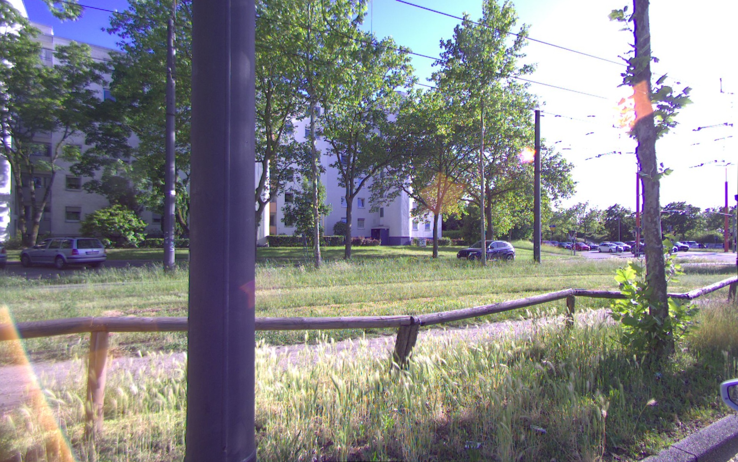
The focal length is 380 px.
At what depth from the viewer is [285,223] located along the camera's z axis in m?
38.0

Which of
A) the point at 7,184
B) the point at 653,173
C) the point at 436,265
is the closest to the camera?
the point at 653,173

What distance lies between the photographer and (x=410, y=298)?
8.16 meters

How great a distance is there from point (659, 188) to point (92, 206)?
43.2 m

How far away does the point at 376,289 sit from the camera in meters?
9.43

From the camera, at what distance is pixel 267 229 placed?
45.3 m

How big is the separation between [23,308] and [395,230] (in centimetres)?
4622

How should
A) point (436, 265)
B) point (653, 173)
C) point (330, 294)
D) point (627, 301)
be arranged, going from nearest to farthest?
1. point (653, 173)
2. point (627, 301)
3. point (330, 294)
4. point (436, 265)

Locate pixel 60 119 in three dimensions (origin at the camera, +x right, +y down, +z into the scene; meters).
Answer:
(-23.32, -8.23, 28.35)

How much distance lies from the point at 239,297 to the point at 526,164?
2646 cm

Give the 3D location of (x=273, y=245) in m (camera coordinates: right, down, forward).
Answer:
(-9.37, 1.05, 35.86)

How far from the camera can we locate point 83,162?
83.8 feet

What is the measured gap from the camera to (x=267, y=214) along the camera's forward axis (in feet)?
152

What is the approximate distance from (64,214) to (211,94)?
42848 millimetres

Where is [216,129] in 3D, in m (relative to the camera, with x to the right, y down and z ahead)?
(-0.75, -0.49, 1.84)

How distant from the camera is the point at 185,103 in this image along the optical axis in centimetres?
176

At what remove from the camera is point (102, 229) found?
32.5 m

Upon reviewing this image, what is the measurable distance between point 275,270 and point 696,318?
1000cm

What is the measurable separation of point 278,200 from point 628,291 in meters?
44.4

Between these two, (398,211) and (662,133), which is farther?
(398,211)

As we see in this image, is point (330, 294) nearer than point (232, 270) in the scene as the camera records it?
Yes

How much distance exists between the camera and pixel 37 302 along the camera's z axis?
7526 millimetres

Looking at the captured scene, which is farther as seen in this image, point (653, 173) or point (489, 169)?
point (489, 169)
